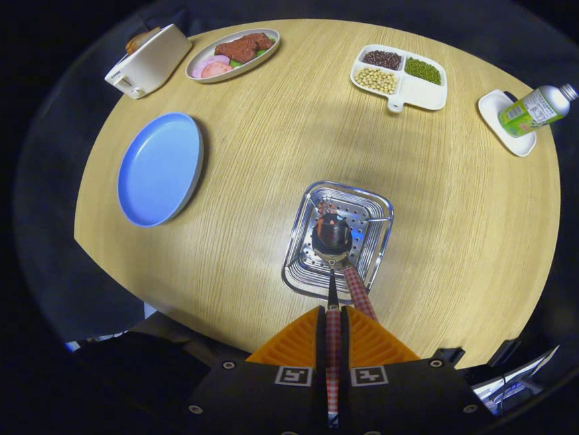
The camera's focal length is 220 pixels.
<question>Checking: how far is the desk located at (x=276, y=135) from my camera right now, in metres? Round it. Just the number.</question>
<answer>0.28</answer>
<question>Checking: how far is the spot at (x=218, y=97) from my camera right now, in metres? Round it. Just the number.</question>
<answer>0.31</answer>
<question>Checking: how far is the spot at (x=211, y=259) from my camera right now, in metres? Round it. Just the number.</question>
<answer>0.30</answer>
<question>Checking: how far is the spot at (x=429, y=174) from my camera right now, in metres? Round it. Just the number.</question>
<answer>0.23</answer>
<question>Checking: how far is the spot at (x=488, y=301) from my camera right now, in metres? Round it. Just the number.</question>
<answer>0.19</answer>
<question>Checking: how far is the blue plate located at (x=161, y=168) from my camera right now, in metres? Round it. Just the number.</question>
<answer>0.32</answer>
